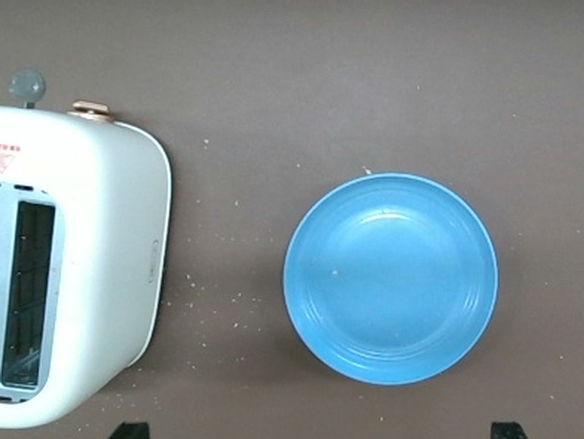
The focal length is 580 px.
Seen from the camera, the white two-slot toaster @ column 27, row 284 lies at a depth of 16.9 inches.
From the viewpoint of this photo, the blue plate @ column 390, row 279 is 21.4 inches away.
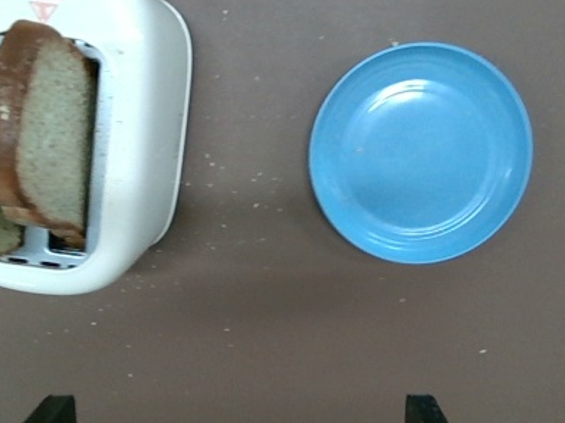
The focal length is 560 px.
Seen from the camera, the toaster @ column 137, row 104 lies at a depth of 14.0 inches.
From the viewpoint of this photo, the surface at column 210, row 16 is 19.4 inches away.
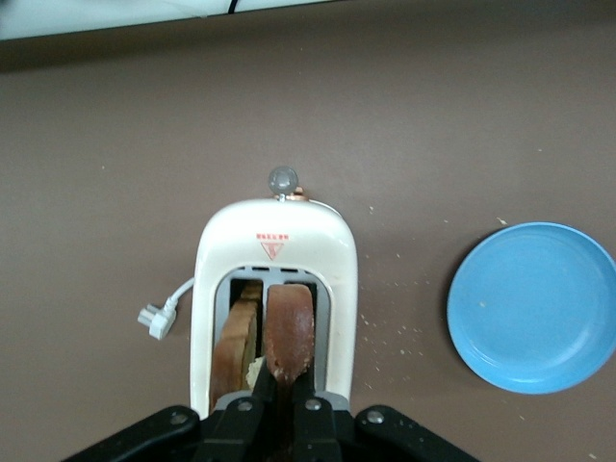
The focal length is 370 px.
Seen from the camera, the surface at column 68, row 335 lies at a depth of 17.8 inches.
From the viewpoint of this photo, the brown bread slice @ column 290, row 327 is 5.7 inches away.
